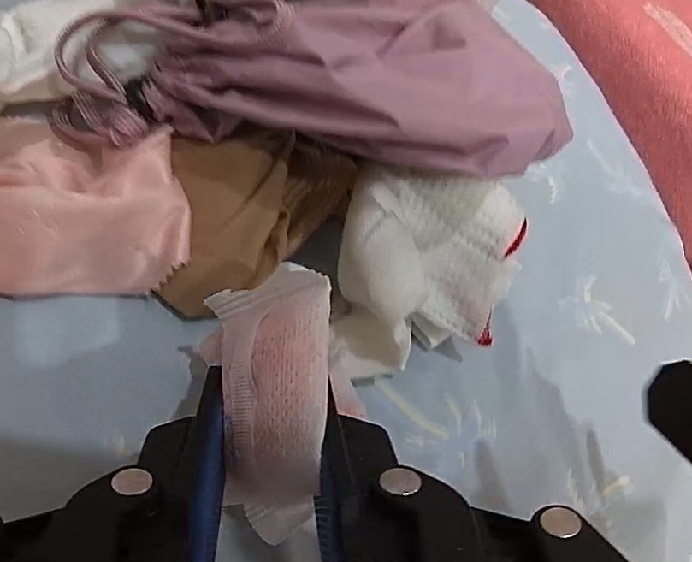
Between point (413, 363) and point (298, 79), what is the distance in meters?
0.105

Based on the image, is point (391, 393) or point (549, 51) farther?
point (549, 51)

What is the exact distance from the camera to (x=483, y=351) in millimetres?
198

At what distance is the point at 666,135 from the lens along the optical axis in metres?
0.420

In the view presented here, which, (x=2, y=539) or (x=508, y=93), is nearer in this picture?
(x=2, y=539)

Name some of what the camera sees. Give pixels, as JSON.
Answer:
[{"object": "pink-white mesh scrap", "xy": [281, 382]}]

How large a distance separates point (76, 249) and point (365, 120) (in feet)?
0.287

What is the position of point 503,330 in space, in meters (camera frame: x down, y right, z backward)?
(0.020, 0.065, -0.208)

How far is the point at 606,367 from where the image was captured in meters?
0.227

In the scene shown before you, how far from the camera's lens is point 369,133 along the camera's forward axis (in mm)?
124

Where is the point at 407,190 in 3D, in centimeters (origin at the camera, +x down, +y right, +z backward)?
(-2.7, 1.9, -15.9)

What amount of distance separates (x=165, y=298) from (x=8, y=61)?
0.087m

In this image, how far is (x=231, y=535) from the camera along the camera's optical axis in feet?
0.434

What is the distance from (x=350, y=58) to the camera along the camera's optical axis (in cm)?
13.2

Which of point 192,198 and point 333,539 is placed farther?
point 192,198

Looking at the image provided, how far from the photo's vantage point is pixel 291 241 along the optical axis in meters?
0.166

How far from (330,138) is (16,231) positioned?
9.4 centimetres

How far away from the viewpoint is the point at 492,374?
195 millimetres
